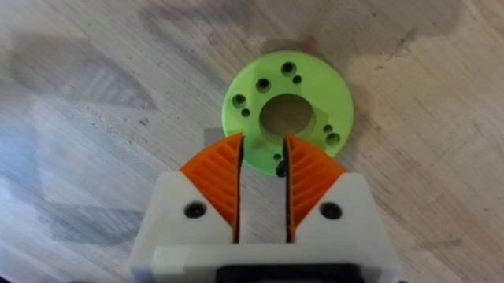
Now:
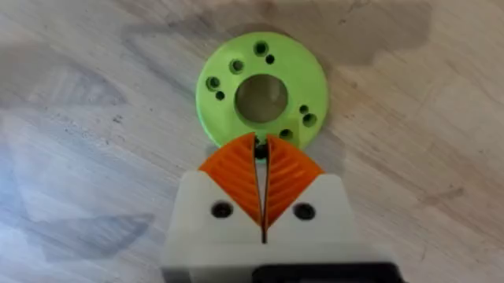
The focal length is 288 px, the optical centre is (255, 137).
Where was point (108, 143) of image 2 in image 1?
[131, 142]
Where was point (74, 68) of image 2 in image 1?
[110, 68]
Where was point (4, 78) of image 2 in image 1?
[41, 65]
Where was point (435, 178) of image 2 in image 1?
[437, 226]
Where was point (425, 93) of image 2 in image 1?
[445, 147]
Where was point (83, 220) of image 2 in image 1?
[94, 208]
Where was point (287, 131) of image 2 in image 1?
hidden
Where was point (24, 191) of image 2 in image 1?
[42, 172]
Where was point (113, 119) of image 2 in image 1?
[140, 121]
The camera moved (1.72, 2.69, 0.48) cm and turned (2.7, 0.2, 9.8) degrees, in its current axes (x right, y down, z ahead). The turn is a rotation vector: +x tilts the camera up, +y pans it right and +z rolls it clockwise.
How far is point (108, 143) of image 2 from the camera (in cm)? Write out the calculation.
Same point in image 1: (131, 142)
Lens distortion: small
Corrected for the turn = (131, 142) rotated by (-2.7, -0.2, -9.8) degrees = (133, 177)
Parallax in y = 177 - 143 = 34 px
Pixels from centre = 177 - 137 = 40 px
Depth = (focal length · move down - pixels from centre · move ahead) / parallax = (288 · 2.69 - 40 · 0.48) / 34 = (774.72 - 19.2) / 34 = 755.52 / 34 = 22.2 cm
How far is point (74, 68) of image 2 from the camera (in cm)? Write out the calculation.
Same point in image 1: (110, 68)
Lens distortion: small
Corrected for the turn = (110, 68) rotated by (-2.7, -0.2, -9.8) degrees = (101, 108)
Parallax in y = 108 - 68 = 40 px
Pixels from centre = 108 - 137 = -29 px
Depth = (focal length · move down - pixels from centre · move ahead) / parallax = (288 · 2.69 - (-29) · 0.48) / 40 = (774.72 - (-13.92)) / 40 = 788.64 / 40 = 19.7 cm
